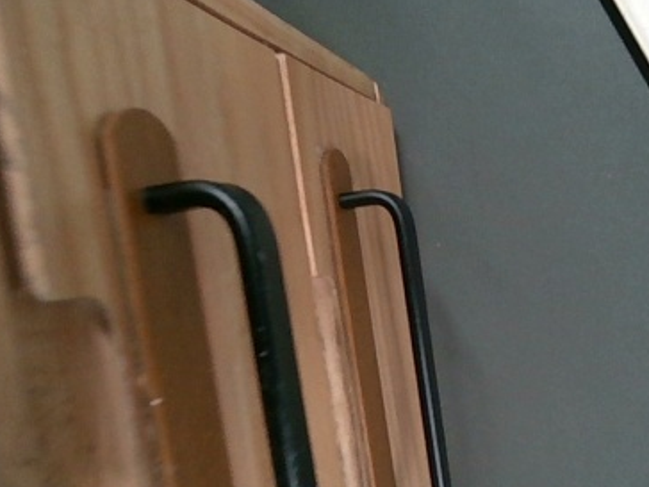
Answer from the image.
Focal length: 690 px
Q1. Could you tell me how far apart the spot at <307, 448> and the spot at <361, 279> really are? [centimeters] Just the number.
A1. 15.9

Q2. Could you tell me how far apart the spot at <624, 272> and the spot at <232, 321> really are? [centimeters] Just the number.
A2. 27.7

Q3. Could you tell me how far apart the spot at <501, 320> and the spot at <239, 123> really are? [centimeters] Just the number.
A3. 24.5

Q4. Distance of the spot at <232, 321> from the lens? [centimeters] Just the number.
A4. 21.5

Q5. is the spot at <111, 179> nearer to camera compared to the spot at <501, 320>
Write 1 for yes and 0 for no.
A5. 1

